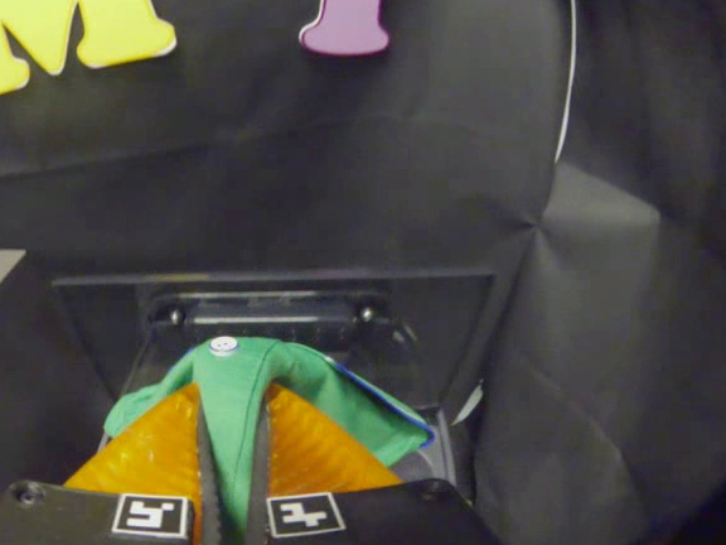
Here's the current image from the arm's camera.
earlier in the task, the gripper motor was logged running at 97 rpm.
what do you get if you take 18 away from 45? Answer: 45 minus 18 is 27.
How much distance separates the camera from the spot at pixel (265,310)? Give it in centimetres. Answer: 29.4
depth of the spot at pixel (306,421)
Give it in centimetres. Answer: 12.2
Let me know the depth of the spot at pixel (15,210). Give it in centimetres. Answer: 52.9
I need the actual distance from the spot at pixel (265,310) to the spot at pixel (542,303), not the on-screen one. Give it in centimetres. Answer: 55.0
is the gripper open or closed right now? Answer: it's closed on the fabric.
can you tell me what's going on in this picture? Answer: a gripper with orange fingers is holding a piece of fabric with a button over a clear-lidded container, in front of a black backdrop with big letters on it.
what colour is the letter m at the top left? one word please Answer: yellow
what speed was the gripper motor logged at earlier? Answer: 97 rpm
